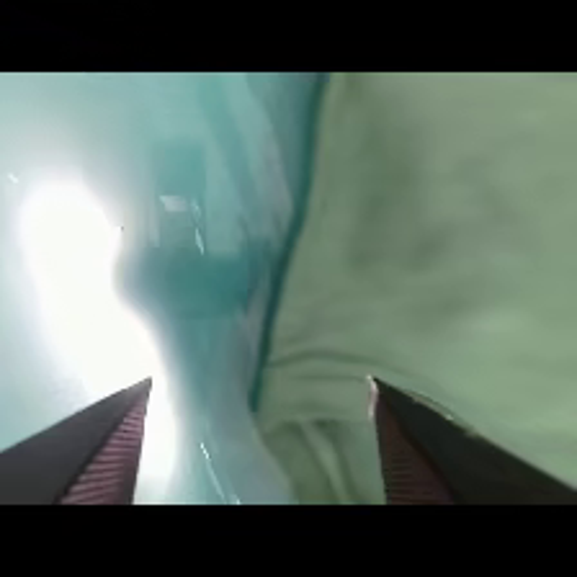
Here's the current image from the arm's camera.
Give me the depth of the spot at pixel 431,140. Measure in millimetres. approximately 261 millimetres
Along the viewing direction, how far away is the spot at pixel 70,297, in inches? approximately 10 inches
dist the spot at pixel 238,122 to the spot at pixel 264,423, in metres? approximately 0.13 metres
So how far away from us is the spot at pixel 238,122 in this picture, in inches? approximately 10 inches
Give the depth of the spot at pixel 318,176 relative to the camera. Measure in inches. approximately 10 inches
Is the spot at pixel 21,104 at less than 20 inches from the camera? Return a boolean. true
